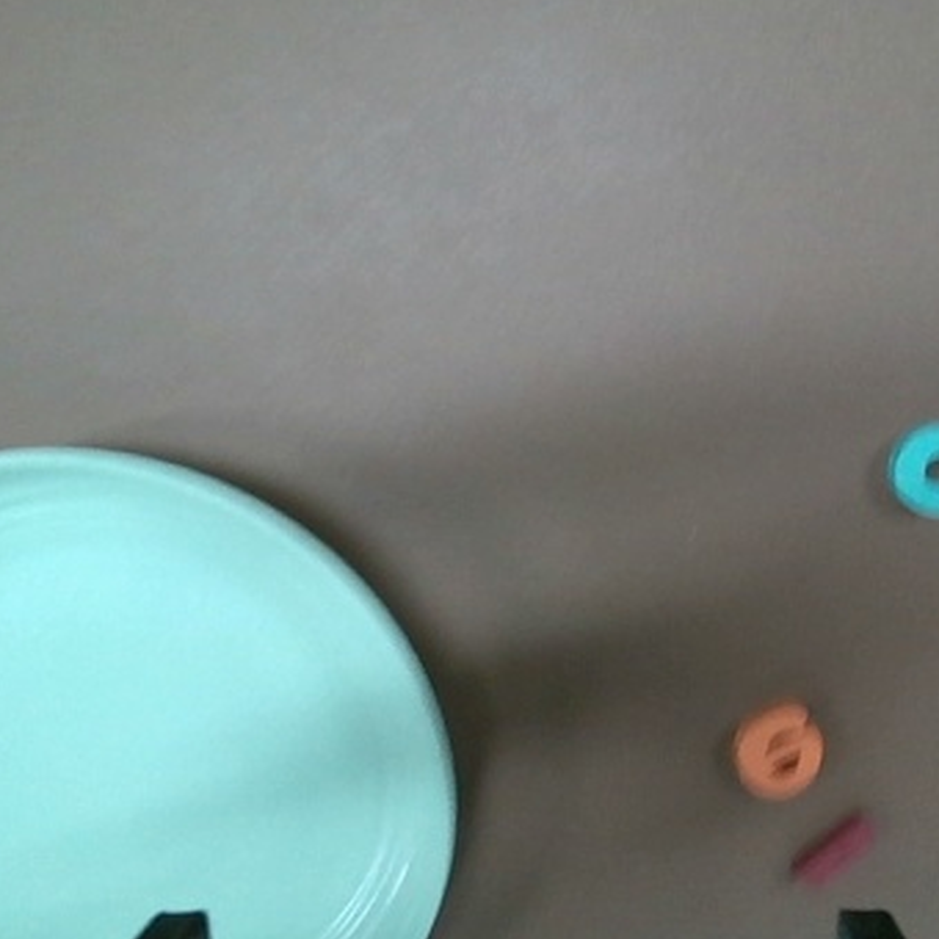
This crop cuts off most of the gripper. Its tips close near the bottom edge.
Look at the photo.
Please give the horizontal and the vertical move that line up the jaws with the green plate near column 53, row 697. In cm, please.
left 14.3 centimetres and up 0.3 centimetres
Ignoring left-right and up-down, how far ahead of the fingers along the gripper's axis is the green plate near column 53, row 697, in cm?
13.8 centimetres
